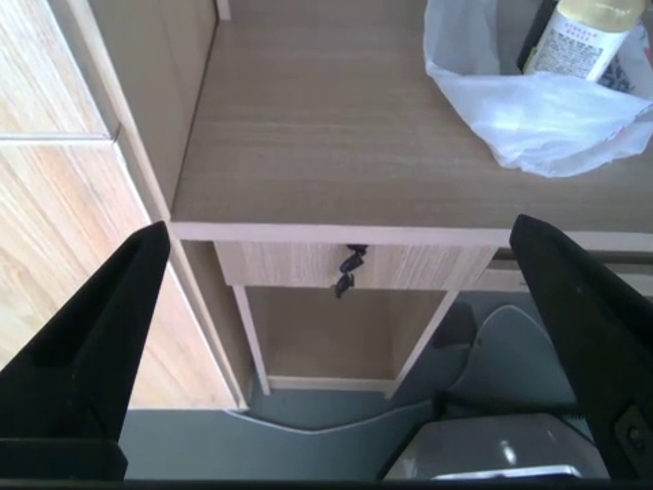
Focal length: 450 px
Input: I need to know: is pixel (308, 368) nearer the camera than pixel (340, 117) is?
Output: Nope
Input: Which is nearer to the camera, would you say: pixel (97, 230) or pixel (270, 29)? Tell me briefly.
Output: Comparing how far pixel (97, 230) and pixel (270, 29) are from the camera, the nearer is pixel (97, 230).
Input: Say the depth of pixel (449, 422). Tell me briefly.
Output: In this image, the depth of pixel (449, 422) is roughly 100.1 cm.
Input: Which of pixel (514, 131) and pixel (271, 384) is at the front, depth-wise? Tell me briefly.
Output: Of the two, pixel (514, 131) and pixel (271, 384), the one nearest the camera is pixel (514, 131).
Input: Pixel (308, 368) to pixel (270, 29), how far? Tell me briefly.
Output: The Euclidean distance from pixel (308, 368) to pixel (270, 29) measures 65.0 cm.
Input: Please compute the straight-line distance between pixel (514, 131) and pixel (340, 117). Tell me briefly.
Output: The actual distance between pixel (514, 131) and pixel (340, 117) is close to 17.4 cm.
